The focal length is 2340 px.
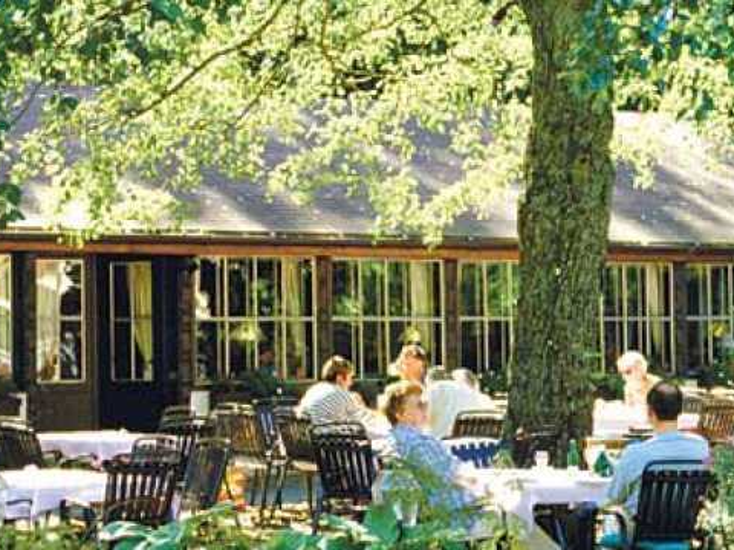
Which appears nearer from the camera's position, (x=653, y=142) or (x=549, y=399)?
(x=549, y=399)

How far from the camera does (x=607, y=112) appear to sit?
14.2 m

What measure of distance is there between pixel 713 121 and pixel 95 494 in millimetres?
8665

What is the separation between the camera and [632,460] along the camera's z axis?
10949 mm

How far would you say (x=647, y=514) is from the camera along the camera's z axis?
35.2 feet

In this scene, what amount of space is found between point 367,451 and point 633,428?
3.63 m

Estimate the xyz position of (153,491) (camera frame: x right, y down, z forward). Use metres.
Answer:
(-1.11, 1.13, 12.34)

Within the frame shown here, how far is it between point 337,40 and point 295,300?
287 inches

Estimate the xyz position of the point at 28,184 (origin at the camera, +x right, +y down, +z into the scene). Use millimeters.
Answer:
(-3245, -874, 22738)

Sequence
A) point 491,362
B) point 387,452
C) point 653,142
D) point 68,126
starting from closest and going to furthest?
point 387,452 < point 68,126 < point 653,142 < point 491,362

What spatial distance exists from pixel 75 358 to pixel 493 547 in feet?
56.0

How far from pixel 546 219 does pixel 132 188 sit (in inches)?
249

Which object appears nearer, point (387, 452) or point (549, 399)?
point (387, 452)

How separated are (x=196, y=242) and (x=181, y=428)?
6.57 m

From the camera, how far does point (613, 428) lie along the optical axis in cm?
1762

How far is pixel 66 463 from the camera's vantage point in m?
18.4

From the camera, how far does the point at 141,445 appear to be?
47.2 feet

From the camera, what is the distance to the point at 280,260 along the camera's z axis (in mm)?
24224

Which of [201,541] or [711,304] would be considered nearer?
[201,541]

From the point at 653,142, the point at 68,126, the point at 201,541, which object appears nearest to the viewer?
the point at 201,541

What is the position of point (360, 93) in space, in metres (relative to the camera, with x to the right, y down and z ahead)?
(-0.06, -1.53, 19.86)

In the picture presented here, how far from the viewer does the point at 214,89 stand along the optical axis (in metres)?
17.5

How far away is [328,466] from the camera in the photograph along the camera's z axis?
13.4m
